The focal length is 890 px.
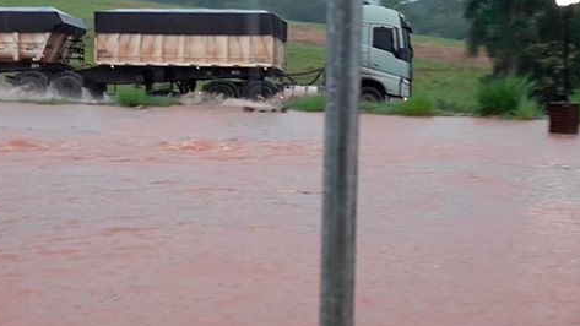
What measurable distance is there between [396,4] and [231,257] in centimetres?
1260

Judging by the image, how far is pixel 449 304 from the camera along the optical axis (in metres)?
4.51

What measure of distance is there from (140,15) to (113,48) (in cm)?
97

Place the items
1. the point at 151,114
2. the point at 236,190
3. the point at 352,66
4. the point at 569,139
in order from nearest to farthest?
the point at 352,66 → the point at 236,190 → the point at 569,139 → the point at 151,114

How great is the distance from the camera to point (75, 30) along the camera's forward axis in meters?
17.2

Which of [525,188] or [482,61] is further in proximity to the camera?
[482,61]

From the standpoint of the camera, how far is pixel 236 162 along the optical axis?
33.8ft

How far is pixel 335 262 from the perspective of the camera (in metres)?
1.53

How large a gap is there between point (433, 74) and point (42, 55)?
797cm

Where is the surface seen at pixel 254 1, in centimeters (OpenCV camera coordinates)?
(-56, -252, 1388)

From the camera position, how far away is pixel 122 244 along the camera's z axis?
5.81 metres

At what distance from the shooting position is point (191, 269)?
5.17 meters

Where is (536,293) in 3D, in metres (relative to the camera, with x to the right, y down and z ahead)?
(1.32, 0.70, 4.76)

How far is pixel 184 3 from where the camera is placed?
48.0 ft

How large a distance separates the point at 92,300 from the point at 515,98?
14372 millimetres

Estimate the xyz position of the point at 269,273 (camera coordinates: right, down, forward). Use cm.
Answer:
(-12, 63, 508)

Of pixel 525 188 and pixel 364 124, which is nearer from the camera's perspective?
pixel 525 188

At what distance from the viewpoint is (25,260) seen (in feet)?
17.4

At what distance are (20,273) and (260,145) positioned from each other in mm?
7432

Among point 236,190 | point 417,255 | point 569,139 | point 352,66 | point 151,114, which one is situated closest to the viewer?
point 352,66

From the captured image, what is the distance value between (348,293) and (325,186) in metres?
0.20

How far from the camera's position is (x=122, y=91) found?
1795 centimetres
